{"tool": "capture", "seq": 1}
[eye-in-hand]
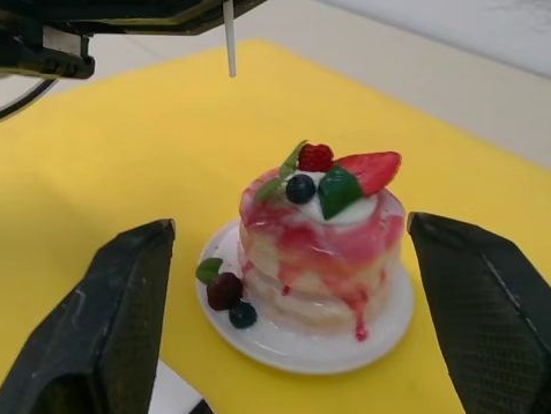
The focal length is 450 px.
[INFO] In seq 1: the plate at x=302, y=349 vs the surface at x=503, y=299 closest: surface at x=503, y=299
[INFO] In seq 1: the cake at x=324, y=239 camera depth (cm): 20.7
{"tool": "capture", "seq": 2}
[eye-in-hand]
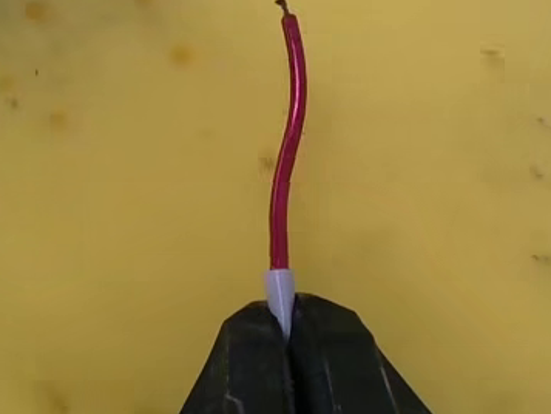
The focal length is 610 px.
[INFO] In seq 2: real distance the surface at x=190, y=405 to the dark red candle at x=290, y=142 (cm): 5.8
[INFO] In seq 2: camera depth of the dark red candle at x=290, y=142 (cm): 11.5
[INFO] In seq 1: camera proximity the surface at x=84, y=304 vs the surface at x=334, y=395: surface at x=84, y=304
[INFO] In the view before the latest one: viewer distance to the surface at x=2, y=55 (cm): 12.9
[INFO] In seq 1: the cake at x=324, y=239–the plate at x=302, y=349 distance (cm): 5.9
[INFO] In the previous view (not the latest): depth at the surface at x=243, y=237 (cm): 23.4
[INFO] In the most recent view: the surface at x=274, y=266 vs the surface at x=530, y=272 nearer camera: surface at x=274, y=266
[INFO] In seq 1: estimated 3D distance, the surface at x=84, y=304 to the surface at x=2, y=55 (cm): 10.3
